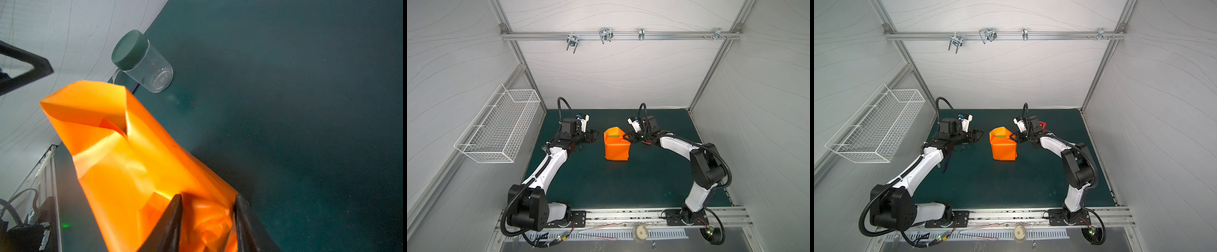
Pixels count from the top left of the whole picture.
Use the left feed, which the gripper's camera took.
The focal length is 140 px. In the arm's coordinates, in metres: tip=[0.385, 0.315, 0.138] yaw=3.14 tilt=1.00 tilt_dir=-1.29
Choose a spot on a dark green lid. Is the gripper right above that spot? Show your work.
Dark green lid: at (130, 50)
Going straight down, the gripper lands at: (204, 204)
Error right in the picture ≈ -0.164 m
Error up in the picture ≈ 0.245 m
Picture right, in the arm's axes = (cos(yaw), sin(yaw)) = (cos(3.14), sin(3.14)) = (-1.000, 0.002)
Picture up, in the arm's axes = (-sin(yaw), cos(yaw)) = (-0.002, -1.000)
Move = error right × picture right + error up × picture up = -0.164 × (-1.000, 0.002) + 0.245 × (-0.002, -1.000) = (0.164, -0.245) m
Target = tip + move = (0.385, 0.315) + (0.164, -0.245) = (0.549, 0.070) m
Distance to move = √(0.164² + (-0.245)²) = 0.295 m
Lined up (within 0.02 m)? 0.295 ≥ 0.02, so no
